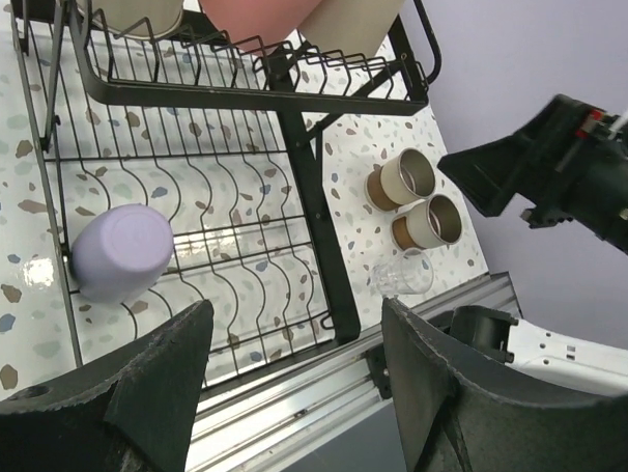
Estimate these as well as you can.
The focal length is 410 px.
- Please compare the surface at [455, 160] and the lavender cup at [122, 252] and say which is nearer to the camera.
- The lavender cup at [122, 252].
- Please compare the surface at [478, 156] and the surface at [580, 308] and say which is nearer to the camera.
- The surface at [478, 156].
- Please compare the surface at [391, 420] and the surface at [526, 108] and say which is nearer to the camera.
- The surface at [391, 420].
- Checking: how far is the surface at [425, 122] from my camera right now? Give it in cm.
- 76.7 centimeters.
